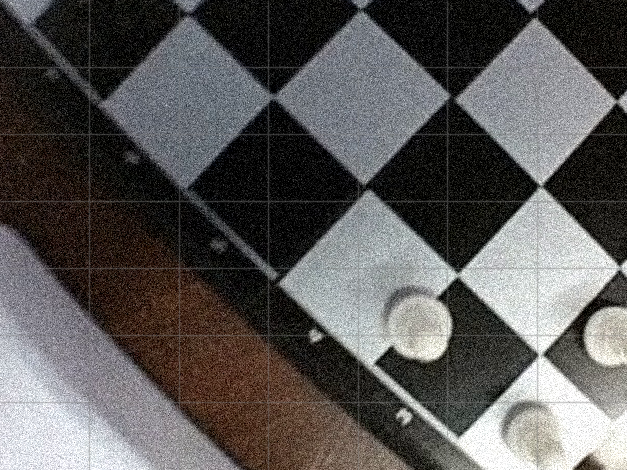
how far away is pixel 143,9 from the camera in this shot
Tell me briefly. 6.7 in.
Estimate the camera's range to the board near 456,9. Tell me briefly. Close to 6.7 in.
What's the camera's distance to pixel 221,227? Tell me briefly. Looks like 6.9 in.
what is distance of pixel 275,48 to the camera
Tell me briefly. Approximately 6.7 in.
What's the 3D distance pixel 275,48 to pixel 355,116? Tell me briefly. roughly 1.1 in
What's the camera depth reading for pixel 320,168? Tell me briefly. Around 6.8 in.
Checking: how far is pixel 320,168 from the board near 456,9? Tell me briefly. I'd say 2.1 in.
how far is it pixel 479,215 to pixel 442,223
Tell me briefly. roughly 0.4 in
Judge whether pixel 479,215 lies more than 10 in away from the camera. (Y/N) N
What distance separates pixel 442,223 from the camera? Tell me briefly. The depth is 6.8 in.
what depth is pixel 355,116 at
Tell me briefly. Roughly 6.8 in.
